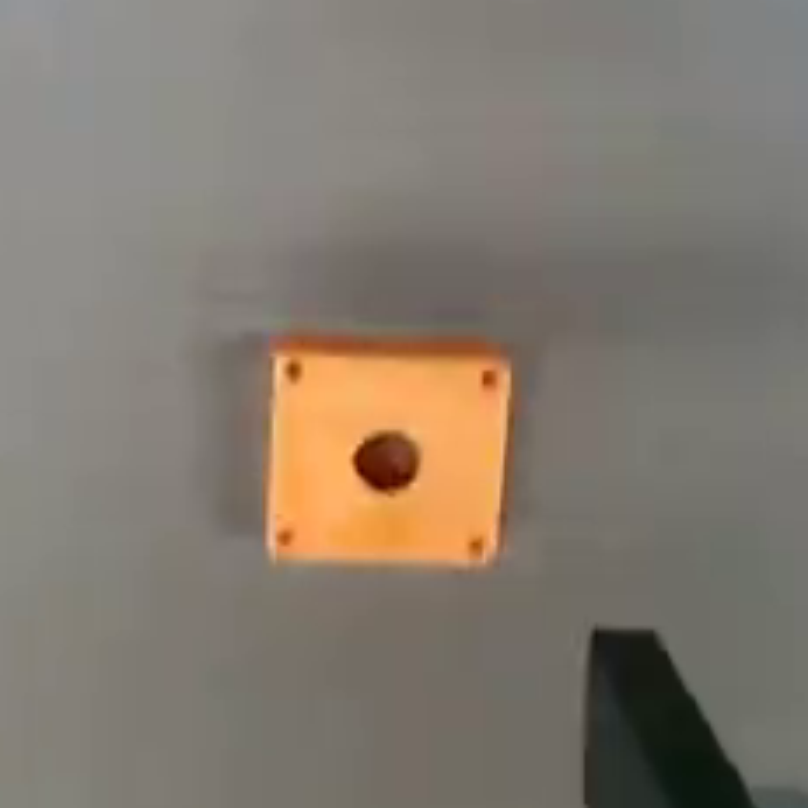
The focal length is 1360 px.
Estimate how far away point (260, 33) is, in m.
0.457
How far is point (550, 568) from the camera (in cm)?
49.0
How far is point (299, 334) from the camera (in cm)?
47.4
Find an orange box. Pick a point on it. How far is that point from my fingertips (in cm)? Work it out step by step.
Where the fingertips would meet: at (196, 648), depth ≈ 15.6 cm
Orange box: at (390, 435), depth ≈ 45.7 cm
Forward = object depth - fingertip depth = 45.7 - 15.6 = 30.1 cm
Right of the fingertips ≈ 4.9 cm
Down from the fingertips ≈ 2.6 cm
Straight-line distance = sqrt(forward^2 + right^2 + down^2) = sqrt(30.1^2 + 4.9^2 + 2.6^2) = 30.6 cm
